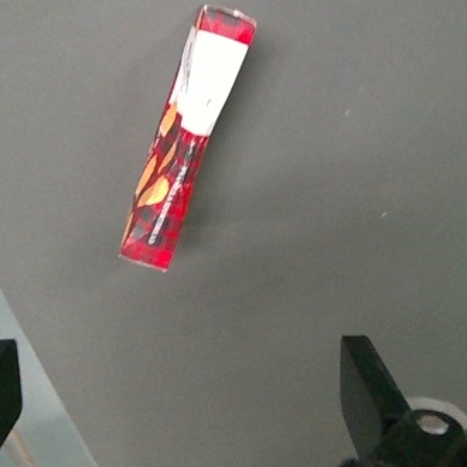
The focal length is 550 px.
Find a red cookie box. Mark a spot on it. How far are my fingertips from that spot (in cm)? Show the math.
Where the fingertips would meet: pixel (175, 343), depth ≈ 16.3 cm
Red cookie box: pixel (187, 136), depth ≈ 41.3 cm
Ahead = object depth - fingertip depth = 41.3 - 16.3 = 25.0 cm
Right of the fingertips ≈ -1.0 cm
Down from the fingertips ≈ -7.5 cm
Straight-line distance = √(ahead² + right² + down²) = √(25.0² + (-1.0)² + (-7.5)²) = 26.1 cm
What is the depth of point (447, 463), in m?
0.092
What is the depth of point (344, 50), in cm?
51.5
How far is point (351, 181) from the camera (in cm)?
54.8
